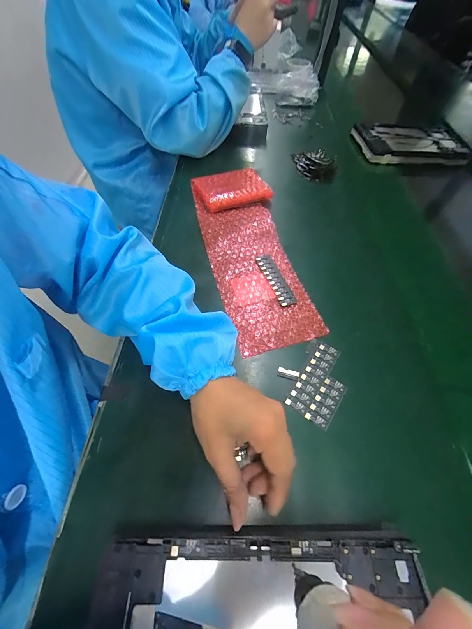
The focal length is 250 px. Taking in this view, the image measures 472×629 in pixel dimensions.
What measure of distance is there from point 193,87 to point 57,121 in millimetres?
1613

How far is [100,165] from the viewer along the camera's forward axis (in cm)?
62.4

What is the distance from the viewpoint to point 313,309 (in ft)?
1.134

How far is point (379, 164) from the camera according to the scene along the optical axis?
1.965 feet

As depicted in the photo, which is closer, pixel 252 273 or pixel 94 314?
pixel 94 314

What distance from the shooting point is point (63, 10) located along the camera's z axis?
1.409ft

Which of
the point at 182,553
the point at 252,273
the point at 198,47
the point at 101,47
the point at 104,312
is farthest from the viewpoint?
the point at 198,47

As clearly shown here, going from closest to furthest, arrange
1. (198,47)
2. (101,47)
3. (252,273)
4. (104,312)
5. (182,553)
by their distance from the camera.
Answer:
(182,553)
(104,312)
(252,273)
(101,47)
(198,47)

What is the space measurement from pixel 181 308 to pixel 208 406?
91 millimetres

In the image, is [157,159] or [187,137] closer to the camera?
[187,137]

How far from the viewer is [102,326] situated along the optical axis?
11.61 inches

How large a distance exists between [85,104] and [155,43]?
0.213m

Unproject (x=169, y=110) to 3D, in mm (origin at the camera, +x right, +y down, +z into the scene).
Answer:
(-124, -381, 470)

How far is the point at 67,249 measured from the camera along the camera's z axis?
228 millimetres

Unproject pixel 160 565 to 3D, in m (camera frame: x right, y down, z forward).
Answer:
(-0.057, 0.190, 0.191)

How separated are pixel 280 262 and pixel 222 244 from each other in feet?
0.321

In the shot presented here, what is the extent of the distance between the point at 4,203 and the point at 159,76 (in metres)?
0.423

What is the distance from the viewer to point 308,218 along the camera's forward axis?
54.5cm

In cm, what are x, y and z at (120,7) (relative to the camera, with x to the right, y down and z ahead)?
(-18.7, -49.7, 40.7)

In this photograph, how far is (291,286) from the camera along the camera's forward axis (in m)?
0.367

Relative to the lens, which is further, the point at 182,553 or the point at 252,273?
the point at 252,273

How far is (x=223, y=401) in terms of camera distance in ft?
0.709

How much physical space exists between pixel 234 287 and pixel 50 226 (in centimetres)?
21.9
